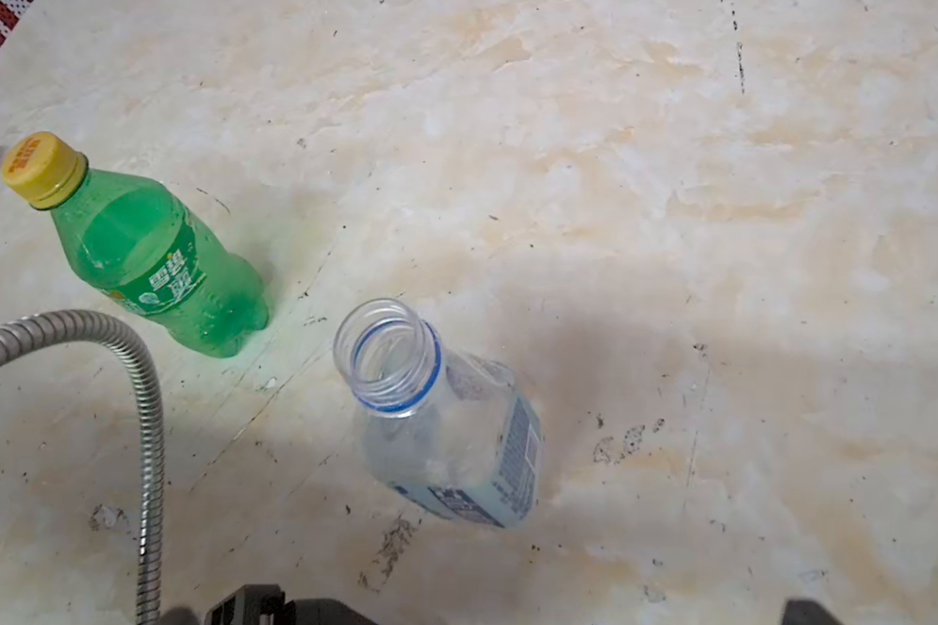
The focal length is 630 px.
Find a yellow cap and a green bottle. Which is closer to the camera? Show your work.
Yellow cap: at (42, 171), depth ~ 28.6 cm
Green bottle: at (143, 249), depth ~ 32.6 cm
Comparison: 28.6 < 32.6
Answer: yellow cap
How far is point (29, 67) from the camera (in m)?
0.645
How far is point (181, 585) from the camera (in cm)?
34.4
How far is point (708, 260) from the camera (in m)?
0.356
